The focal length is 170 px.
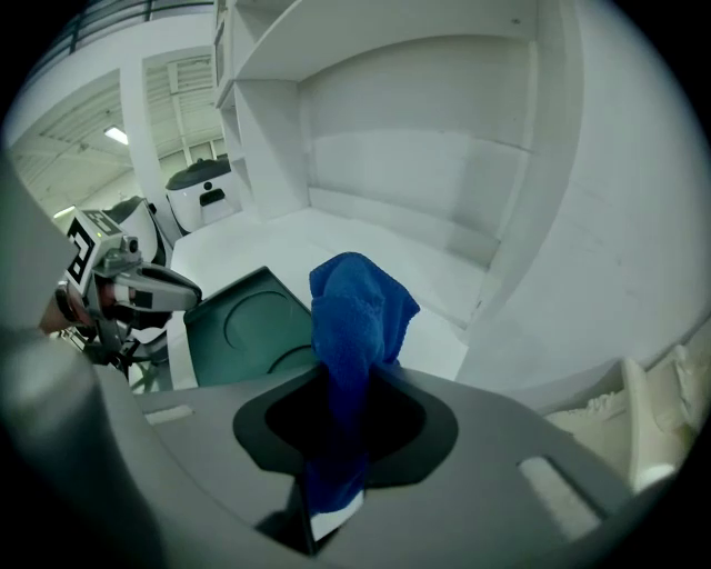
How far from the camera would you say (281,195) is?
58.2 centimetres

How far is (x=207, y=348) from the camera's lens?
141 mm

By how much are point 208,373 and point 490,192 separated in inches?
20.79

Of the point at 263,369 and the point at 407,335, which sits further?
the point at 407,335

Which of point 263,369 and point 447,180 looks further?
point 447,180

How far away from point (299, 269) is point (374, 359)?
0.294 m

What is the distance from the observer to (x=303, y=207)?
676 millimetres

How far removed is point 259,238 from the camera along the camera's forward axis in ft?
1.568

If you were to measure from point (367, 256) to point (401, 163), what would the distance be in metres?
0.264

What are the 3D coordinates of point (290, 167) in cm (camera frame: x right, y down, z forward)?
(-23.2, -43.1, 55.1)

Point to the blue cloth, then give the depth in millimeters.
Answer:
(357, 323), 93 millimeters

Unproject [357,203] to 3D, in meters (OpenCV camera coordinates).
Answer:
(0.019, -0.244, 0.511)

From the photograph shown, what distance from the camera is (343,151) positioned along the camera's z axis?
1.541 ft

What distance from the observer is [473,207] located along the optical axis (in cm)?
30.5

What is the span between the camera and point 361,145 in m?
0.417

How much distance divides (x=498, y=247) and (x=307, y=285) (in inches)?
15.89

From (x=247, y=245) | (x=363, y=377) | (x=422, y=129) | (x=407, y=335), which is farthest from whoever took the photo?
(x=247, y=245)

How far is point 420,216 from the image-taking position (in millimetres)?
389
